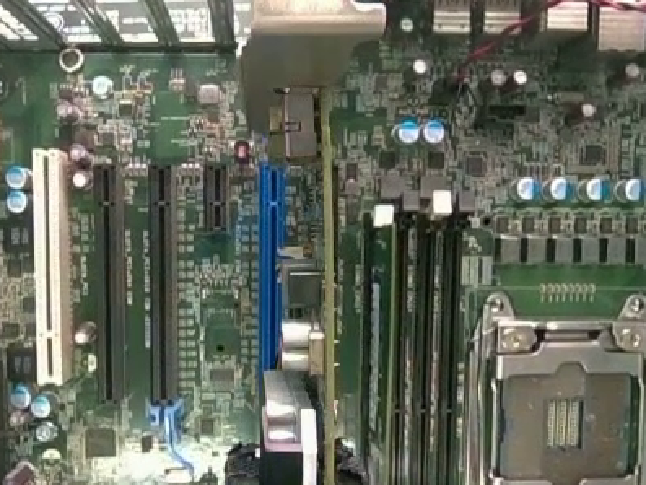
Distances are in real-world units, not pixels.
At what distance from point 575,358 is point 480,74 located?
115mm

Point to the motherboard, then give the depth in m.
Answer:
[215,319], 0.243 m

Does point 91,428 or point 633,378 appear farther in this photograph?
point 633,378

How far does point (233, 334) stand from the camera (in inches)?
9.59

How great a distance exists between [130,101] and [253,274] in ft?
0.261

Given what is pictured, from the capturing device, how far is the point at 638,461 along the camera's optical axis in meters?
0.259

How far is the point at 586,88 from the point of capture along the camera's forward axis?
10.14 inches

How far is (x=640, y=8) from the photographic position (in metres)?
0.229

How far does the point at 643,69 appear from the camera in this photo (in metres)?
0.260

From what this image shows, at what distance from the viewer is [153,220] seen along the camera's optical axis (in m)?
0.236

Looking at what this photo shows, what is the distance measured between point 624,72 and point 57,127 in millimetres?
211

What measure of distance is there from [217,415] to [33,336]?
0.253ft

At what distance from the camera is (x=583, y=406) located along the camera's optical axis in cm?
25.8

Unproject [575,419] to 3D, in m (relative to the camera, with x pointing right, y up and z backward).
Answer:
(0.098, -0.070, -0.258)

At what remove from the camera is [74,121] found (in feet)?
0.762

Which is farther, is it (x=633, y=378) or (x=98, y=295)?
(x=633, y=378)

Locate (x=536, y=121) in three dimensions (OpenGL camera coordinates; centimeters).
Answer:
(8.0, 4.6, -25.5)
